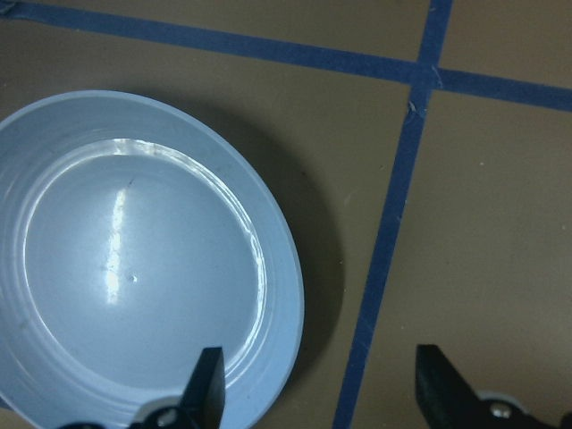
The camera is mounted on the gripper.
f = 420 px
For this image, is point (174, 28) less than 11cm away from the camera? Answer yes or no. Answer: No
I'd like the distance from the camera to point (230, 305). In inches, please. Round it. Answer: Approx. 9in
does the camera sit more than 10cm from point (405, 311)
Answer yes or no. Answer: Yes
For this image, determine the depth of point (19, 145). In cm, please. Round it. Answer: Approx. 22cm
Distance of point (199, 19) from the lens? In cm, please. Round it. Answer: Approx. 21cm
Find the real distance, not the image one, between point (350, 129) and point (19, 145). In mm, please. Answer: Approx. 172mm
